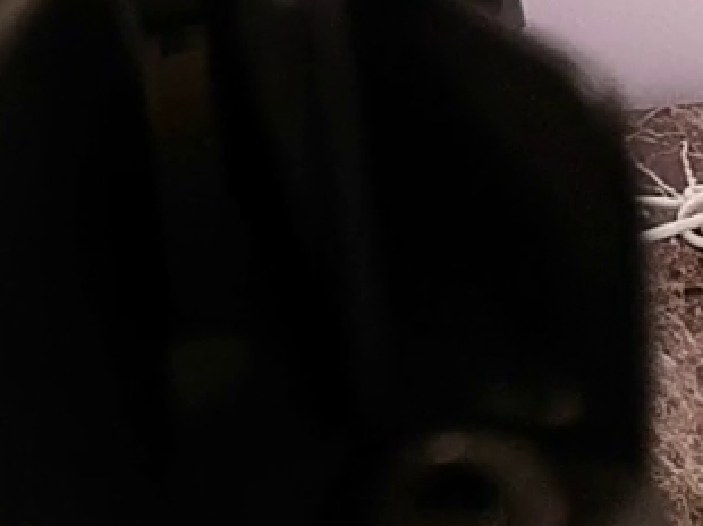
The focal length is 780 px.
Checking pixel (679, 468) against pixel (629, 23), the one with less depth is pixel (679, 468).
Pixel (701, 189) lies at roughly 0.450 m from the camera.
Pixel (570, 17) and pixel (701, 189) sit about 0.203 m from each other.
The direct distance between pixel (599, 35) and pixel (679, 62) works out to 0.080 m.
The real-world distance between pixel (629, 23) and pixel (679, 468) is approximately 0.379 m.
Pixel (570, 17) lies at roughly 0.583 m from the camera.
